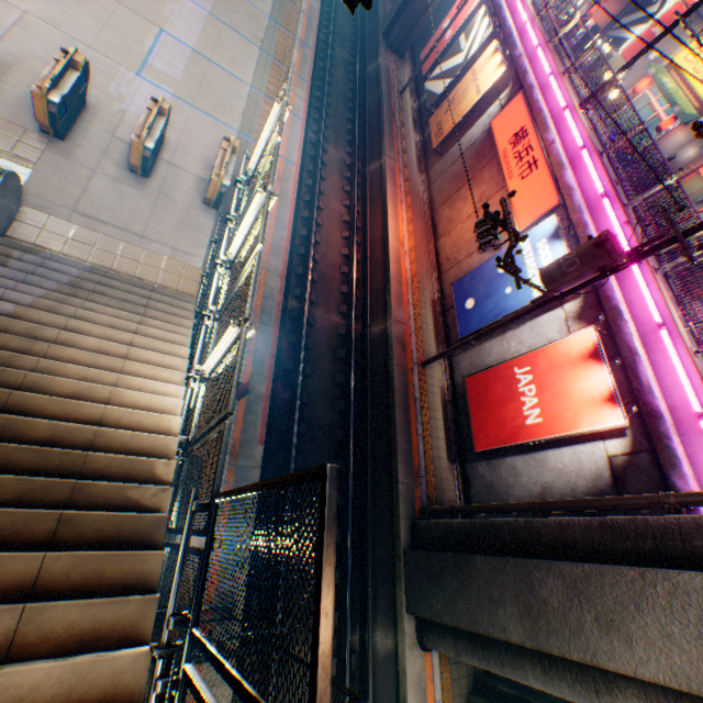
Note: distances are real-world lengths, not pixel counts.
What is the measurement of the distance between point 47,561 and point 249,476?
18.1 ft

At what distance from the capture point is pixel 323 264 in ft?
47.7

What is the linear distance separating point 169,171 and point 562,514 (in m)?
14.9

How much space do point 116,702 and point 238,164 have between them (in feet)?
44.3

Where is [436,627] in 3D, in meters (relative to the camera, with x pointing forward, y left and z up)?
(9.05, -2.19, -7.12)

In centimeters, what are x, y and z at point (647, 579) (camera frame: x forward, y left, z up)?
(565, -476, -367)

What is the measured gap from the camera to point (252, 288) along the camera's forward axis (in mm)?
4863

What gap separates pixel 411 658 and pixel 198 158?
15.8 metres

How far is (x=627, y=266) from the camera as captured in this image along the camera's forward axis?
787cm

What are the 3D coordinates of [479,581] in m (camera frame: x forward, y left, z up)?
(8.01, -2.92, -5.24)

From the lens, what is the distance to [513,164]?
14.1 m

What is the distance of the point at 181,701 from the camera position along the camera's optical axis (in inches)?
113

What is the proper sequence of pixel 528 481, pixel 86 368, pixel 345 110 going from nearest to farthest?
pixel 86 368
pixel 528 481
pixel 345 110

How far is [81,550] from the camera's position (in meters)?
3.40

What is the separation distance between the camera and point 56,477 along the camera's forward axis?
4059 mm

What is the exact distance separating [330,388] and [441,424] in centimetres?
435

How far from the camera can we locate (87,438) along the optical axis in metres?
4.54

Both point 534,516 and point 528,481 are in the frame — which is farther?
point 528,481

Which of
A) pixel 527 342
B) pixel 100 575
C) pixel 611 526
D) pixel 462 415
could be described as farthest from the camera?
pixel 462 415

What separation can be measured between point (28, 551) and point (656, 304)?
1273 cm

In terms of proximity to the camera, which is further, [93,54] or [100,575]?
[93,54]

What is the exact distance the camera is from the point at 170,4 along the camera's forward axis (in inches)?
529

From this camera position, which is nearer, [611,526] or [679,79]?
[611,526]
